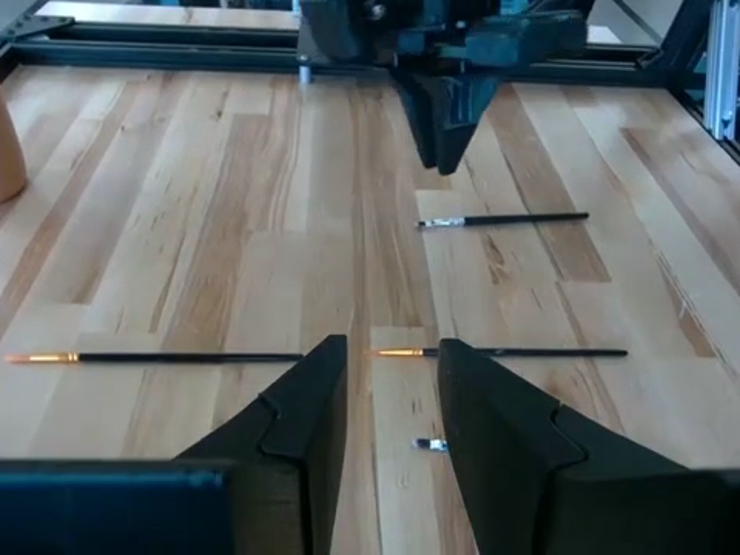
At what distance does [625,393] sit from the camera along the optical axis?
0.981ft

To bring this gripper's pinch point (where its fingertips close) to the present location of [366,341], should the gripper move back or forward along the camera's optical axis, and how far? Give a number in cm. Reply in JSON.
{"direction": "forward", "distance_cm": 20.1}

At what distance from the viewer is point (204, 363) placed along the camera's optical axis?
29.0cm

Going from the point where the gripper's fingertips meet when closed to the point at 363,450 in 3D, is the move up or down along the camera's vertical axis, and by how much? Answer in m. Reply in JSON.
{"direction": "down", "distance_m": 0.071}

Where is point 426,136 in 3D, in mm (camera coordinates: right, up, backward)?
(39, 98, -349)

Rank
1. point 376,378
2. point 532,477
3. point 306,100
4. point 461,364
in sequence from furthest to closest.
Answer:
1. point 306,100
2. point 376,378
3. point 461,364
4. point 532,477

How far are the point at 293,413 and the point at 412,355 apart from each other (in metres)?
0.24

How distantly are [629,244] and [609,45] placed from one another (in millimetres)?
350

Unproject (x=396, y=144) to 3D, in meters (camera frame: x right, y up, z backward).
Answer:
(0.025, 0.124, -0.469)

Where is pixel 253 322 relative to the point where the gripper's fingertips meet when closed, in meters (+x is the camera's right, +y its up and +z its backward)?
(-0.080, -0.009, -0.203)

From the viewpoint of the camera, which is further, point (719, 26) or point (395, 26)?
point (719, 26)

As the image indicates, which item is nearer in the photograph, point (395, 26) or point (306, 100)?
point (395, 26)

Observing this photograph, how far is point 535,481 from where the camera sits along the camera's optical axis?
0.207 ft

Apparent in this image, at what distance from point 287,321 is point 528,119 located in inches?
13.83

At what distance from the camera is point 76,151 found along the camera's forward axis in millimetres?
424

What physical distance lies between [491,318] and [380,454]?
12.1 centimetres

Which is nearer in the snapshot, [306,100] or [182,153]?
[182,153]

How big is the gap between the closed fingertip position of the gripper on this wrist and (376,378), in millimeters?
187

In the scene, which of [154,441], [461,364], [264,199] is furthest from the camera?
[264,199]

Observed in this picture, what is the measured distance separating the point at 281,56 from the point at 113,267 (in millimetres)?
322

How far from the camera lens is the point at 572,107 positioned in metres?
0.55

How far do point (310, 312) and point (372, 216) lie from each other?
0.351ft

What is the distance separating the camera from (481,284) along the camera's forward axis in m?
0.35

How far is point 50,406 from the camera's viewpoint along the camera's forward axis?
0.26 metres

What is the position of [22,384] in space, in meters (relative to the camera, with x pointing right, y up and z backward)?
(-0.195, -0.060, -0.269)

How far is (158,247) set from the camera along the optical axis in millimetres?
351

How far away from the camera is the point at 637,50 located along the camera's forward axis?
60.5 cm
